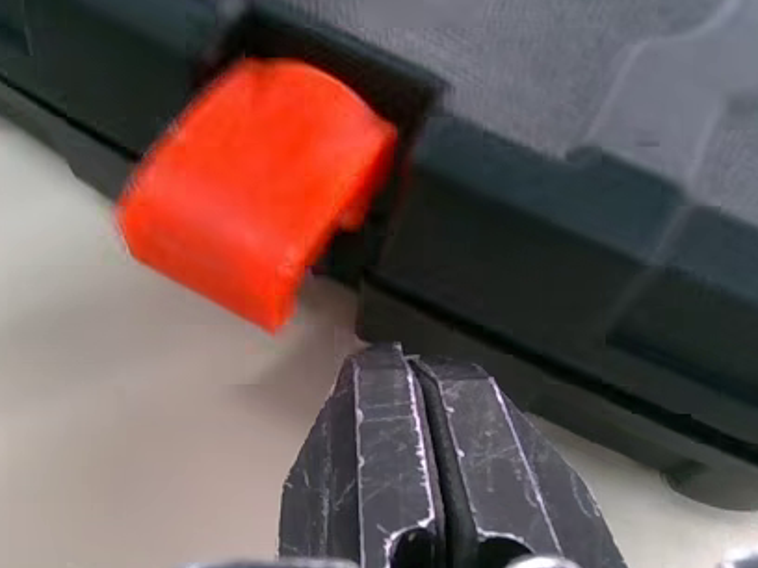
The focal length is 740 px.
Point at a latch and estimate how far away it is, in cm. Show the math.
Pixel: (257, 186)
Endpoints: (182, 285), (333, 76)
Apparent size = sqrt((333 - 182)**2 + (285 - 76)**2) = 258 px
True size ~ 3.6 cm
Distance from the camera = focal length * true size / apparent size = 740 * 3.6 / 258 = 10.3 cm
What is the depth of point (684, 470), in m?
0.13
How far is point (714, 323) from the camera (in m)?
0.10
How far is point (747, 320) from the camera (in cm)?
9.5
